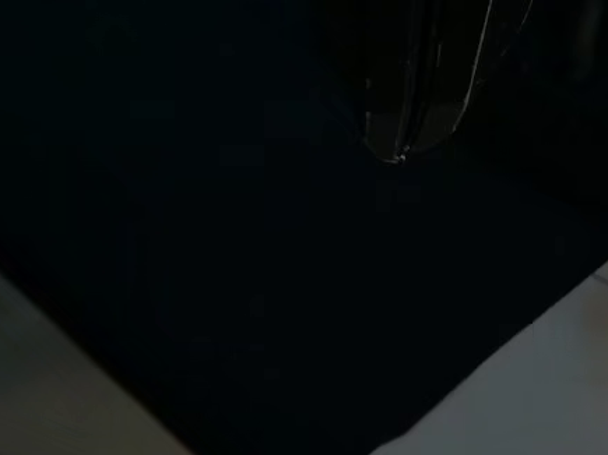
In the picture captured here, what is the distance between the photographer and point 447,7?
6.6 cm

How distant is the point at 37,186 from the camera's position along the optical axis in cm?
65.9

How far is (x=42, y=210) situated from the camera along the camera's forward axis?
66.5 cm

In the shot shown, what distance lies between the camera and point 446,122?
0.09 m

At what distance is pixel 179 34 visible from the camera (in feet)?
2.08

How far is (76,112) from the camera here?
64.6 centimetres

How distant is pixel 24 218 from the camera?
66.5 cm

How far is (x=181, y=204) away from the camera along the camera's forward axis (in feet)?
2.21
